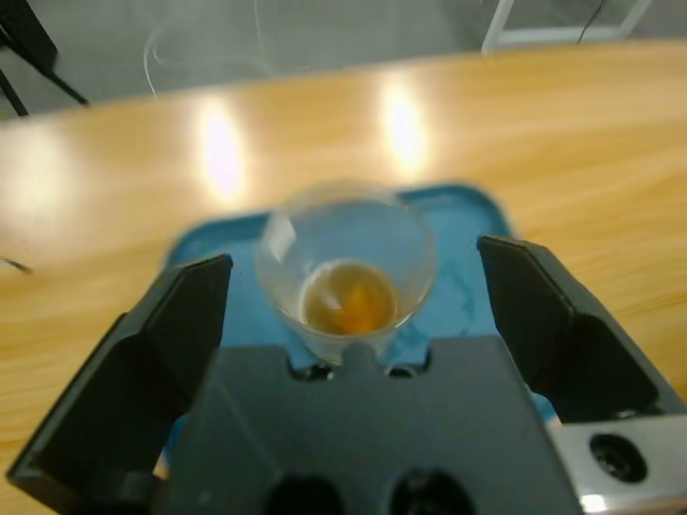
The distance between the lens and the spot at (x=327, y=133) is 270 mm.
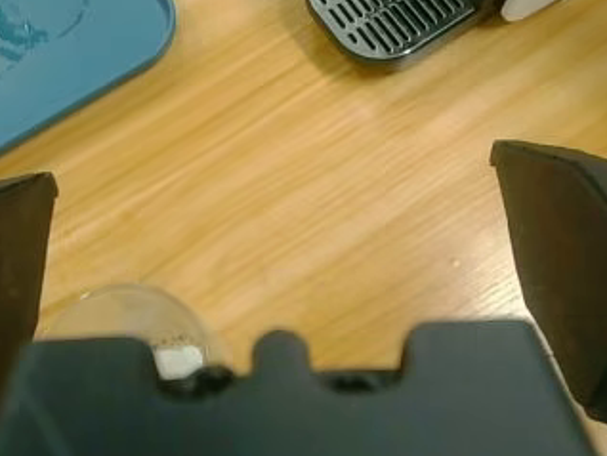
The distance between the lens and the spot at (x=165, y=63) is 344 mm.
